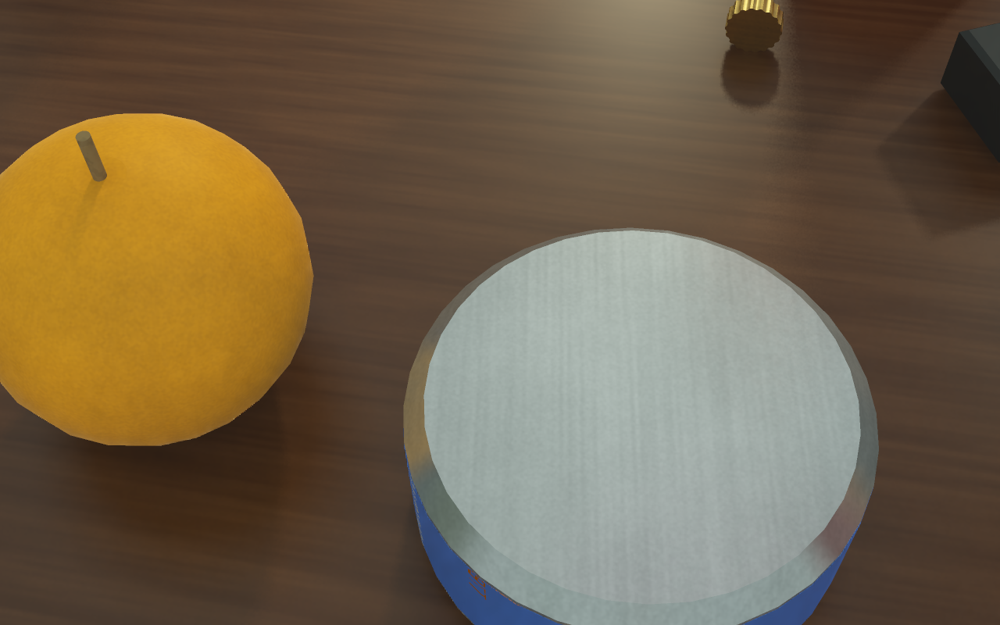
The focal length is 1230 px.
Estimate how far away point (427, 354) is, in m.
0.226
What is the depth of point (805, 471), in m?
0.209
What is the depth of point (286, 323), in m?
0.231
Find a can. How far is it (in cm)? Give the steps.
Position in the image: (637, 437)
Endpoints: (404, 426), (876, 426)
Apparent span = 876 − 404 = 472 px
True span ≈ 8.4 cm
Depth = focal length × true span / apparent span = 1230 × 8.4 / 472 = 21.9 cm
